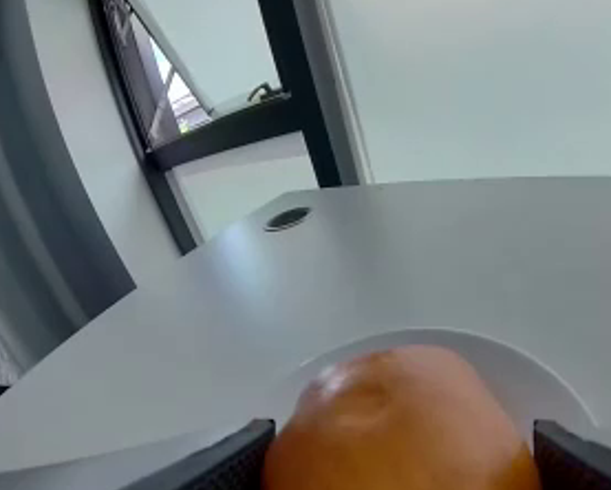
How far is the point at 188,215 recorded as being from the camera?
1508 millimetres

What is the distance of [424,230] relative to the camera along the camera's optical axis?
287 millimetres

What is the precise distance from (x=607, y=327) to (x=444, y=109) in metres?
0.668

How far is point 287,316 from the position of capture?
0.786ft

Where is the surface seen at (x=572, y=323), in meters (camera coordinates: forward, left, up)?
(0.136, -0.138, -0.042)

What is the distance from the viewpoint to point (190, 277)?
1.212 feet

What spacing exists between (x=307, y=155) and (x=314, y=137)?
11.2 centimetres

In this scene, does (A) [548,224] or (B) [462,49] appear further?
(B) [462,49]

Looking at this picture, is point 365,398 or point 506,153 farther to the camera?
point 506,153

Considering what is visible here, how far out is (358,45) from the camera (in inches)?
28.32

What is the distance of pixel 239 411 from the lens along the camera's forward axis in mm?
172

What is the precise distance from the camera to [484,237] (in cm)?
24.4

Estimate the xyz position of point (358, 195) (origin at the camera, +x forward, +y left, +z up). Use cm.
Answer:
(43.7, -6.9, 6.6)

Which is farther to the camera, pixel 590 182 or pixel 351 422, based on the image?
pixel 590 182

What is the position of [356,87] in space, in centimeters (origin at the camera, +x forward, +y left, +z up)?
(77.4, -11.2, 39.0)

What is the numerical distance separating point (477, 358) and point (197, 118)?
5.261ft

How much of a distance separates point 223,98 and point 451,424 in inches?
57.84

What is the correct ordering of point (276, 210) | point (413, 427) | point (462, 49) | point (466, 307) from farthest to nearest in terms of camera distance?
point (462, 49), point (276, 210), point (466, 307), point (413, 427)

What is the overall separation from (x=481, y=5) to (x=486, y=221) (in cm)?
55.0

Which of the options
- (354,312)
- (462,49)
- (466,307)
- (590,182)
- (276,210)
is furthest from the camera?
(462,49)

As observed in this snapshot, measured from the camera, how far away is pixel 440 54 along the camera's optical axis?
2.024 feet

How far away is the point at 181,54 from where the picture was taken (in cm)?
129.2

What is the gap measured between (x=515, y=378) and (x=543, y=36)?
681 mm
